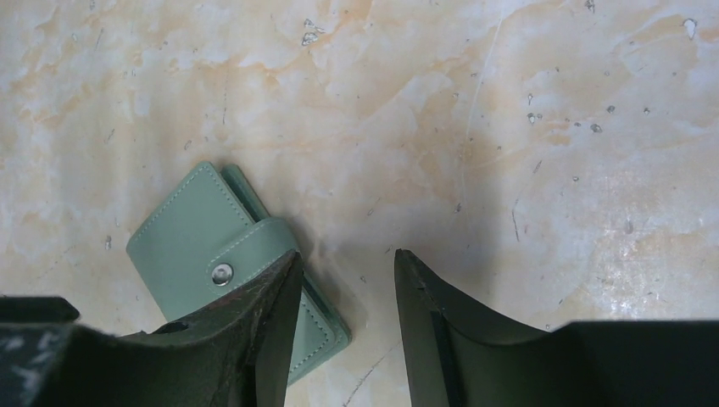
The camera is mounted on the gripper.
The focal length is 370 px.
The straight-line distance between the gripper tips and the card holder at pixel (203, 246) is 7.1 cm.
